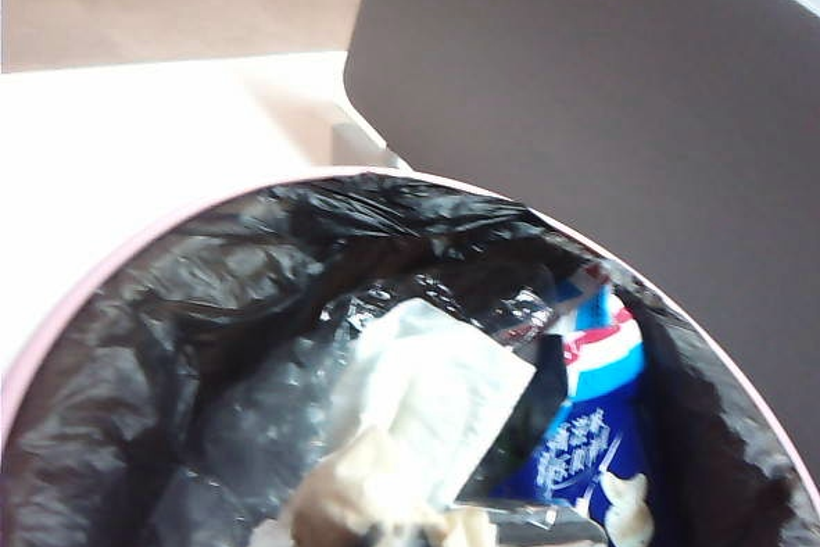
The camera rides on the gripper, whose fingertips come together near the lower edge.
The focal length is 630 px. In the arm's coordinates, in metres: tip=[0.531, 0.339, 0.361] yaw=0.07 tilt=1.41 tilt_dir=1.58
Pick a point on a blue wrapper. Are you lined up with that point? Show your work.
Blue wrapper: at (590, 438)
Where the gripper would land if lowered straight down: (393, 528)
Gap right in the picture ≈ 0.088 m
Gap up in the picture ≈ 0.087 m
Picture right, in the arm's axes = (cos(yaw), sin(yaw)) = (cos(0.07), sin(0.07)) = (0.998, 0.070)
Picture up, in the arm's axes = (-sin(yaw), cos(yaw)) = (-0.070, 0.998)
Move = gap right * picture right + gap up * picture up = 0.088 * (0.998, 0.070) + 0.087 * (-0.070, 0.998) = (0.082, 0.093) m
Target = tip + move = (0.531, 0.339) + (0.082, 0.093) = (0.613, 0.432) m
Distance to move = sqrt(0.082^2 + 0.093^2) = 0.124 m
Lined up (within 0.02 m)? 0.124 >= 0.02, so no
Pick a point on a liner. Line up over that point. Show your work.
Liner: at (182, 369)
Where the gripper would land if lowered straight down: (393, 528)
Gap right in the picture ≈ -0.049 m
Gap up in the picture ≈ 0.073 m
Picture right, in the arm's axes = (cos(yaw), sin(yaw)) = (cos(0.07), sin(0.07)) = (0.998, 0.070)
Picture up, in the arm's axes = (-sin(yaw), cos(yaw)) = (-0.070, 0.998)
Move = gap right * picture right + gap up * picture up = -0.049 * (0.998, 0.070) + 0.073 * (-0.070, 0.998) = (-0.054, 0.069) m
Target = tip + move = (0.531, 0.339) + (-0.054, 0.069) = (0.477, 0.408) m
Distance to move = sqrt((-0.054)^2 + 0.069^2) = 0.088 m
Lined up before the move (within 0.02 m)? 0.088 >= 0.02, so no
